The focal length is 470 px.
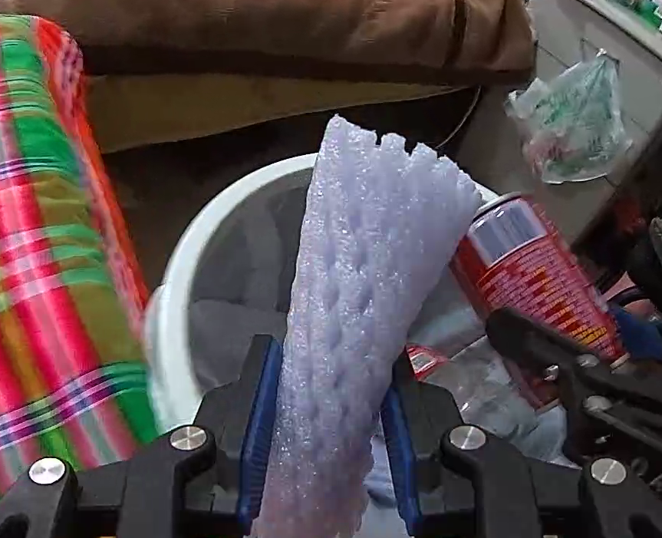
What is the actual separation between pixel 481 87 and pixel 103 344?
99.6cm

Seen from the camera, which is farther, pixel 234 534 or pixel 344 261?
pixel 344 261

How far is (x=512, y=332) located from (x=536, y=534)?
117 millimetres

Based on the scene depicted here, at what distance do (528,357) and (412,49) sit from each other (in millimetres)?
728

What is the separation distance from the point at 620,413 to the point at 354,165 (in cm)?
9.5

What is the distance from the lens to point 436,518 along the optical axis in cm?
6.5

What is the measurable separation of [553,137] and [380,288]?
88.3cm

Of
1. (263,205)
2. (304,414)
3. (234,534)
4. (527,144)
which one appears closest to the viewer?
(234,534)

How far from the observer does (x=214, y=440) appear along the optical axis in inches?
3.01

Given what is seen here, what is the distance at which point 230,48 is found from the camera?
58.2 centimetres

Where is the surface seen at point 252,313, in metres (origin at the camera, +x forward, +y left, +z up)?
(0.320, 0.053, -0.031)

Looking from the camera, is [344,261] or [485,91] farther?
[485,91]

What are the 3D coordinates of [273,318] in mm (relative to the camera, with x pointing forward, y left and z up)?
(346, 42, -37)

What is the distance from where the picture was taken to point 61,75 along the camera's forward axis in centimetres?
38.2

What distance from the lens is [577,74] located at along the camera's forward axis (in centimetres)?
76.1

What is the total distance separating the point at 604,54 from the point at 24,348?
0.946 m

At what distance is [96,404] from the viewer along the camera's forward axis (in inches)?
6.24

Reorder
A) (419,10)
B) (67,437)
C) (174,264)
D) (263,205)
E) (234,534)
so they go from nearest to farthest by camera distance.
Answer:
(234,534)
(67,437)
(174,264)
(263,205)
(419,10)

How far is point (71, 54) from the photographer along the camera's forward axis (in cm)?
40.9

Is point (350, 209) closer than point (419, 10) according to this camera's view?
Yes

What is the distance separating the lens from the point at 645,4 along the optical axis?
2.502 feet

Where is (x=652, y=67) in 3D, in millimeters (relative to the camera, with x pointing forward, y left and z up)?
(662, -594, 354)

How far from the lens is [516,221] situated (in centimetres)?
17.8
